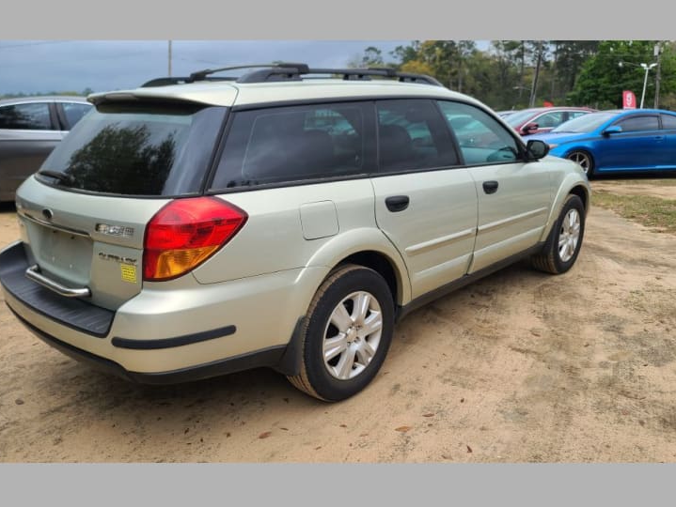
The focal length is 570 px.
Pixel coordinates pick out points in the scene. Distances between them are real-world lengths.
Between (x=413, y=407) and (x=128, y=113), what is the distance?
7.20ft

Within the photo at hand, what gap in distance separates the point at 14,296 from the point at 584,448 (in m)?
3.03

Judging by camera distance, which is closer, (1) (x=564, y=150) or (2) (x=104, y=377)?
(2) (x=104, y=377)

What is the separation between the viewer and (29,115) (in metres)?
7.95

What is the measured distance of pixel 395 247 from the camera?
3.29 m

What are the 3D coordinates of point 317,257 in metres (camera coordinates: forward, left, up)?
(2.81, 0.10, -0.02)

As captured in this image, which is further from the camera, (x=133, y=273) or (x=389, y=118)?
(x=389, y=118)

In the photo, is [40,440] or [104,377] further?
[104,377]

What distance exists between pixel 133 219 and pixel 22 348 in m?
2.10

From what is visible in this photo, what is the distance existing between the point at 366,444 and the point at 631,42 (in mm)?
70181

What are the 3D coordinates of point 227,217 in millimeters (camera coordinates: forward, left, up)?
(2508, 492, 160)

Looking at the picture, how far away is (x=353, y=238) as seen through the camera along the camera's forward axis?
2979 millimetres

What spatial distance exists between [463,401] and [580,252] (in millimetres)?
3535

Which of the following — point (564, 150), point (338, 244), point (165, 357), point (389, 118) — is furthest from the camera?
point (564, 150)

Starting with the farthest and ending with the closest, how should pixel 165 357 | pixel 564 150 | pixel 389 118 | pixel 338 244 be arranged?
1. pixel 564 150
2. pixel 389 118
3. pixel 338 244
4. pixel 165 357

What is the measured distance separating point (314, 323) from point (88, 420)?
1.36 metres

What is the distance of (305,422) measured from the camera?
3.02m

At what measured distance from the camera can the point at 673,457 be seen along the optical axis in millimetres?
2671

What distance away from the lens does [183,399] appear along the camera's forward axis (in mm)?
3288

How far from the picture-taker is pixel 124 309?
8.08 feet

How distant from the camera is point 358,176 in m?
3.15

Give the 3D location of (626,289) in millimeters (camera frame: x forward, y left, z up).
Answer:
(4880, -2468, -309)

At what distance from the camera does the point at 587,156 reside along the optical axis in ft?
36.5
